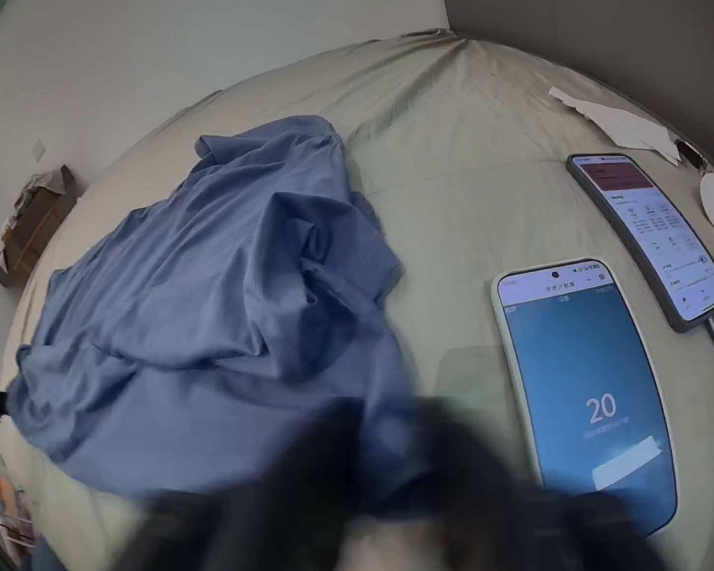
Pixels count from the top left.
The pale-cased phone at [583, 393] is at a depth of 8.5cm.
For the spot at pixel [344, 112] versus the spot at pixel [613, 220], the deeper object is the spot at pixel [344, 112].
Seen from the camera, the spot at pixel [621, 205] lies at a depth of 12.5cm.
The spot at pixel [280, 96] has a depth from the camera of 47.7cm.
Looking through the camera, the spot at pixel [239, 470] is about 10.5cm away.
